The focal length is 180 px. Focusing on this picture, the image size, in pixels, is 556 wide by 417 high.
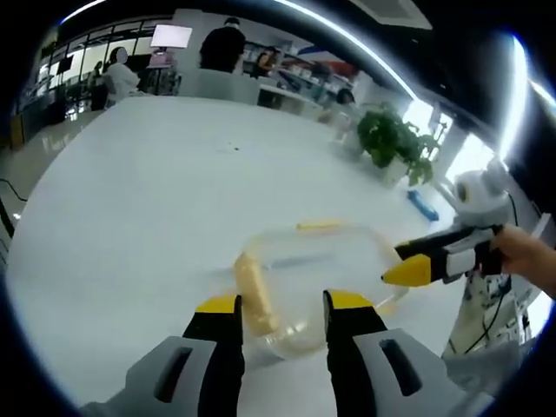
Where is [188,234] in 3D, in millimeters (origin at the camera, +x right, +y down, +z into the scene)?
(-114, 30, 199)

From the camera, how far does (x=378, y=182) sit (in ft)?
1.99

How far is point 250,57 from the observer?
130.84 inches

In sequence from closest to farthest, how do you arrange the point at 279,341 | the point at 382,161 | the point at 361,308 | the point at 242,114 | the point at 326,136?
1. the point at 361,308
2. the point at 279,341
3. the point at 382,161
4. the point at 242,114
5. the point at 326,136

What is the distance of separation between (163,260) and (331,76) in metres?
5.12

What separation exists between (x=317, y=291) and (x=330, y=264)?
53 millimetres

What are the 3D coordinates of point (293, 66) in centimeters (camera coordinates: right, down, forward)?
(24.4, -351.0, 353.3)

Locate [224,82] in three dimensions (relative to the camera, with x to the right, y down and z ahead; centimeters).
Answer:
(-30.2, -65.4, 74.9)

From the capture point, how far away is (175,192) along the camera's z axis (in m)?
0.24

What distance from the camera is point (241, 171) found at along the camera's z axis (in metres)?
0.34

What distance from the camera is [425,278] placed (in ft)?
0.38

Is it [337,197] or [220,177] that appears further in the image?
[337,197]

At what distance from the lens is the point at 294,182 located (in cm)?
37.2

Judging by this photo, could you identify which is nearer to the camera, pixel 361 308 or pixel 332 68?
pixel 361 308

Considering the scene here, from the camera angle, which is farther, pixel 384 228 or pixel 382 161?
pixel 382 161

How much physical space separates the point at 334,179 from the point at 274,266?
0.32 m

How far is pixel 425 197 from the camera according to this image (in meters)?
0.80

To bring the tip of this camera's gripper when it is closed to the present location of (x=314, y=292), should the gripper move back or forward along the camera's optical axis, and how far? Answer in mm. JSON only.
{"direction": "forward", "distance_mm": 69}

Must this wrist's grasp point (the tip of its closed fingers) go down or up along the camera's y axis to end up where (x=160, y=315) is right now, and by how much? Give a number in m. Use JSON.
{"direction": "down", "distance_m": 0.048}

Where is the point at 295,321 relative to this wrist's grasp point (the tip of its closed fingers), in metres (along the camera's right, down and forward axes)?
(0.015, 0.058, 0.030)

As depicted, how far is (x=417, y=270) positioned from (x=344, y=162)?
54.6 cm

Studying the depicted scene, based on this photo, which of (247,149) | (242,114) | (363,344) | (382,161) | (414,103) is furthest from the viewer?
(414,103)

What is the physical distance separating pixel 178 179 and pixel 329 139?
28.78 inches

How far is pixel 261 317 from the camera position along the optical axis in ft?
0.33

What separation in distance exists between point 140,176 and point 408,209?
73.9 cm

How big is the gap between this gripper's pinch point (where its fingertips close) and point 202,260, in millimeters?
104

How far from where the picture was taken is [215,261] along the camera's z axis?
0.617 ft
